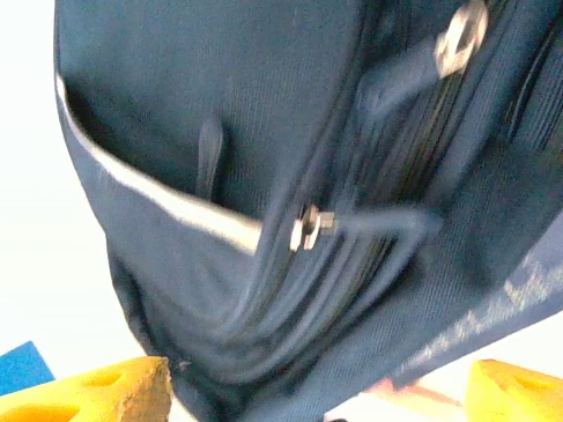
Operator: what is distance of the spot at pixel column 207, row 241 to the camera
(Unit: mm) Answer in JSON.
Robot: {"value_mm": 177}
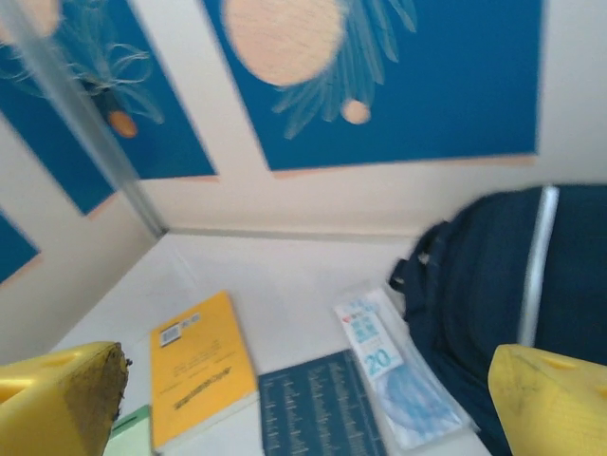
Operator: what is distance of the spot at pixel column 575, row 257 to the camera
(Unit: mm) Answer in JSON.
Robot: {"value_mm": 371}
